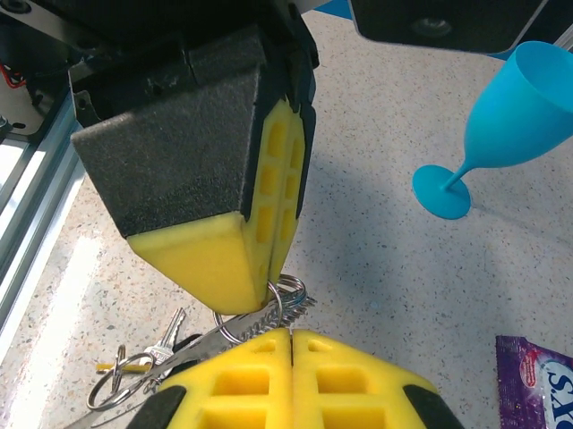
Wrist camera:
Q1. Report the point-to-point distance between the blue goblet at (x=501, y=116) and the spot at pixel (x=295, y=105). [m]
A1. 0.251 metres.

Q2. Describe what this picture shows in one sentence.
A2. A black gripper with yellow fingertips is over a speckled pale surface, by a bunch of keys on metal rings, with a blue goblet and part of a purple packet to the right.

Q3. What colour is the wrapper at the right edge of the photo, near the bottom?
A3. Mostly purple

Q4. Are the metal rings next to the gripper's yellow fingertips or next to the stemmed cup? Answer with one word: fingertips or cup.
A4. Fingertips

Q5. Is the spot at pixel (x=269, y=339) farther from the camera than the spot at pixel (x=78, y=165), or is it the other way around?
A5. The spot at pixel (x=78, y=165).

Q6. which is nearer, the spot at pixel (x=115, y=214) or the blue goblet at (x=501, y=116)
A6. The spot at pixel (x=115, y=214).

